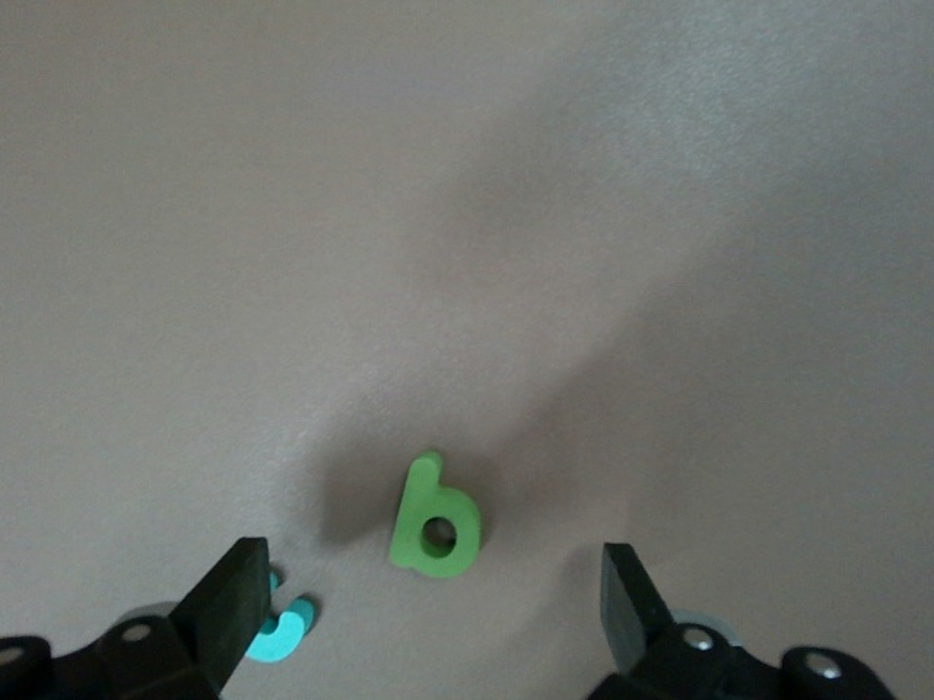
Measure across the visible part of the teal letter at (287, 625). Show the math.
True size ≈ 2.2 cm
Opposite edges: (259, 661), (307, 601)
Apparent size = sqrt((307 - 259)^2 + (661 - 601)^2) = 77 px
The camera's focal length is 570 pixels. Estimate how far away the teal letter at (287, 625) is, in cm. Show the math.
Distance from the camera = focal length * true size / apparent size = 570 * 2.2 / 77 = 16.3 cm
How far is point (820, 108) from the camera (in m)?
0.152
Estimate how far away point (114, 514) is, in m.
0.180
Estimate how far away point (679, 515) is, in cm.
16.2
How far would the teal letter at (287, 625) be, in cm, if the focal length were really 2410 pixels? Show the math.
Distance from the camera = focal length * true size / apparent size = 2410 * 2.2 / 77 = 68.9 cm
